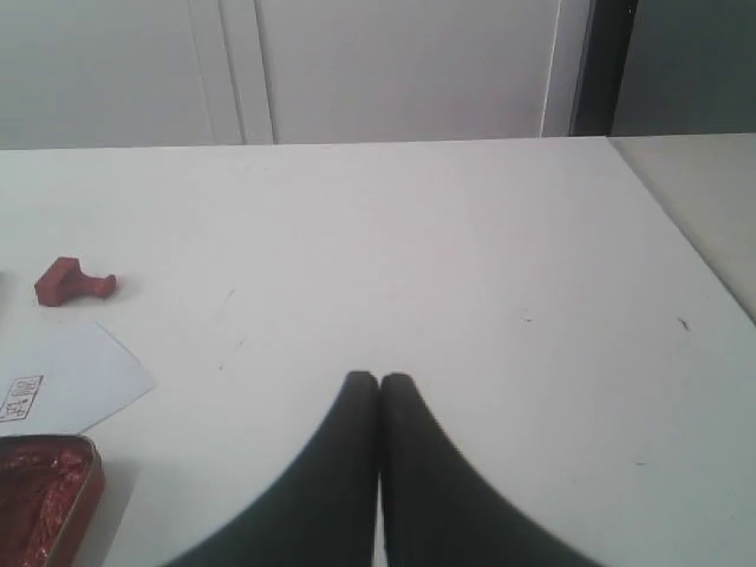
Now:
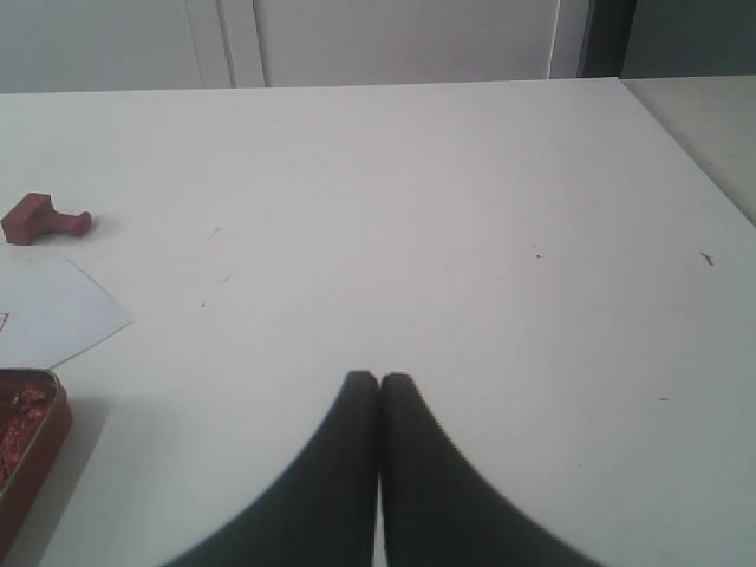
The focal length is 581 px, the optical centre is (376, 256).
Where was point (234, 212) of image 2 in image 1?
[248, 273]
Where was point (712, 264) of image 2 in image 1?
[689, 329]
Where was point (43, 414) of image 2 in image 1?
[81, 477]
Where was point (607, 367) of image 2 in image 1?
[590, 434]
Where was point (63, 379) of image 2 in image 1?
[97, 444]
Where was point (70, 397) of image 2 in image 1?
[103, 461]
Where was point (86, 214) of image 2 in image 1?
[112, 277]
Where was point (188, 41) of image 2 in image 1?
[202, 98]
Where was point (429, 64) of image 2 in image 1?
[429, 118]
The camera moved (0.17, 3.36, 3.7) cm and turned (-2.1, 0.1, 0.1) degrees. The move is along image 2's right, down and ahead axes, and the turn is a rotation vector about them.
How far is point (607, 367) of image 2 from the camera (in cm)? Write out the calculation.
Same point in image 1: (590, 434)
Lens distortion: small
Corrected for the turn = (590, 434) rotated by (2.1, -0.1, -0.1) degrees = (587, 410)
Shift in y = 410 − 367 = 43 px
Pixels from centre = 410 − 256 = 154 px
Depth = (focal length × move down − pixels from centre × move ahead) ÷ shift = (581 × 3.36 − 154 × 3.7) ÷ 43 = (1952.16 − 569.8) ÷ 43 = 1382.36 ÷ 43 = 32.1 cm
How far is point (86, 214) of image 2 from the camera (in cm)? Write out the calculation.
Same point in image 1: (112, 277)
Lens distortion: small
Corrected for the turn = (112, 277) rotated by (2.1, -0.1, -0.1) degrees = (111, 256)
Shift in y = 256 − 214 = 42 px
Pixels from centre = 256 − 256 = 0 px
Depth = (focal length × move down − pixels from centre × move ahead) ÷ shift = (581 × 3.36 − 0 × 3.7) ÷ 42 = (1952.16 − 0) ÷ 42 = 1952.16 ÷ 42 = 46.5 cm
